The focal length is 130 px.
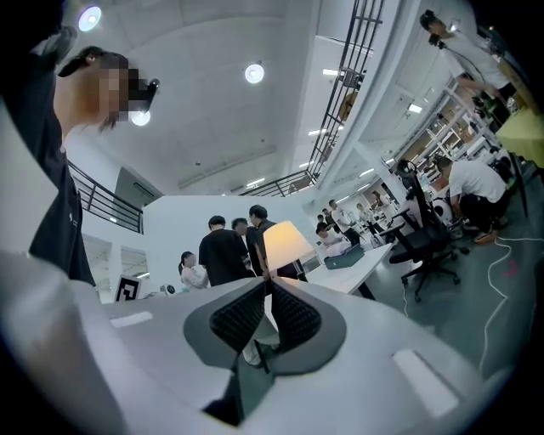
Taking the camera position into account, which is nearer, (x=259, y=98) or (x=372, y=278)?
(x=372, y=278)

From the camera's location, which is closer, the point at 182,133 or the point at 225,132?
the point at 182,133

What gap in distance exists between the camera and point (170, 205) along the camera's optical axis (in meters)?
2.762

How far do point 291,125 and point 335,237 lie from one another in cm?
469.6

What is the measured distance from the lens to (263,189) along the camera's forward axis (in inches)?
192.86

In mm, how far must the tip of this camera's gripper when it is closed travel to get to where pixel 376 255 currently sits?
723

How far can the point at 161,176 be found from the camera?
14.031ft

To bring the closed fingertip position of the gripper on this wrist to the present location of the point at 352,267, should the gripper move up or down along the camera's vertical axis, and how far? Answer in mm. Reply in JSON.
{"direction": "down", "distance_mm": 230}

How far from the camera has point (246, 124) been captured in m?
4.446

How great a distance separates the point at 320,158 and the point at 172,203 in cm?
482.6

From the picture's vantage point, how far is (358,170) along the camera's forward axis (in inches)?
177.23

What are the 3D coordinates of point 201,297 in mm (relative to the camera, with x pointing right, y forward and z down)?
(-42, 66, 51)

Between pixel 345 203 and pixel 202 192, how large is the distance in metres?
7.929

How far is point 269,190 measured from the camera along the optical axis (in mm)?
4960

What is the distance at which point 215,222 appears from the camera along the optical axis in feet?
5.272

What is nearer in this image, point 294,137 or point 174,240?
point 174,240

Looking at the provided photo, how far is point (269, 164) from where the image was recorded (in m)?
6.793

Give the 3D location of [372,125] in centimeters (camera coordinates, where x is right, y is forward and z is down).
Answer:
(230.2, 205.9, -201.6)

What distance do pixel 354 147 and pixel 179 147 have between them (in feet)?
19.124

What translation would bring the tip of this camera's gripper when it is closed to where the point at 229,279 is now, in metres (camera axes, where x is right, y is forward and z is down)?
(-0.426, 1.146, 0.627)

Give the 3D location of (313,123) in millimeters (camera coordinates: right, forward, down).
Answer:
(1919, 4819, -4058)

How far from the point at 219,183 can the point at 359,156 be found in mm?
6432

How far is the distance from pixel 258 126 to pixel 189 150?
302.9 cm

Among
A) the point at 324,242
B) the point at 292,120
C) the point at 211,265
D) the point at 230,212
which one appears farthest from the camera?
the point at 292,120

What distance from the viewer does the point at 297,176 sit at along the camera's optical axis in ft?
17.228

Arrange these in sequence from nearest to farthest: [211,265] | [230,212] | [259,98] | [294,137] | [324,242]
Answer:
[211,265] → [324,242] → [230,212] → [259,98] → [294,137]

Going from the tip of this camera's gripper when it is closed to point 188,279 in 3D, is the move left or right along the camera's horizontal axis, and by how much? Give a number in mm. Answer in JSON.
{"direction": "left", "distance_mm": 1087}
